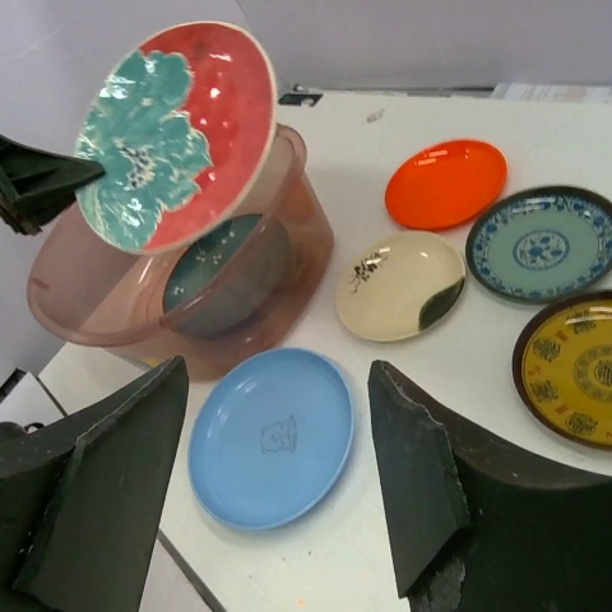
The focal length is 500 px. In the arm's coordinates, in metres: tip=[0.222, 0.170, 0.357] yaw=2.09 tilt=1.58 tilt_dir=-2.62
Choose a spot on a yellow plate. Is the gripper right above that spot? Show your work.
Yellow plate: at (608, 362)
Going straight down, the gripper lands at: (485, 586)
Gap right in the picture ≈ 0.140 m
Gap up in the picture ≈ 0.161 m
Picture right, in the arm's axes = (cos(yaw), sin(yaw)) = (cos(2.09), sin(2.09)) = (-0.496, 0.868)
Picture up, in the arm's axes = (-sin(yaw), cos(yaw)) = (-0.868, -0.496)
Move = gap right · picture right + gap up · picture up = 0.140 · (-0.496, 0.868) + 0.161 · (-0.868, -0.496) = (-0.209, 0.042) m
Goal = tip + move = (0.222, 0.170) + (-0.209, 0.042) = (0.013, 0.212) m
Distance to move = √((-0.209)² + 0.042²) = 0.213 m
Lined up (within 0.02 m)? 0.213 ≥ 0.02, so no
